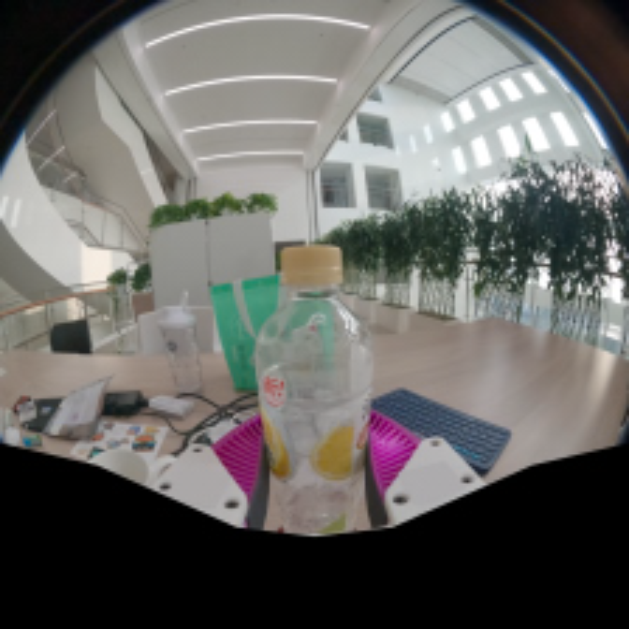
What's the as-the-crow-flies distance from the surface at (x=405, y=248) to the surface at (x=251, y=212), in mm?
2051 millimetres
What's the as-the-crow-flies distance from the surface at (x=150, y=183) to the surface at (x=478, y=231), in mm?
6886 millimetres
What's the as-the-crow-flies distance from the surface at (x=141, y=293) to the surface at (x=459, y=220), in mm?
3896 millimetres
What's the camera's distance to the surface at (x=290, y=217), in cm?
Roughly 755.1 centimetres from the viewpoint.
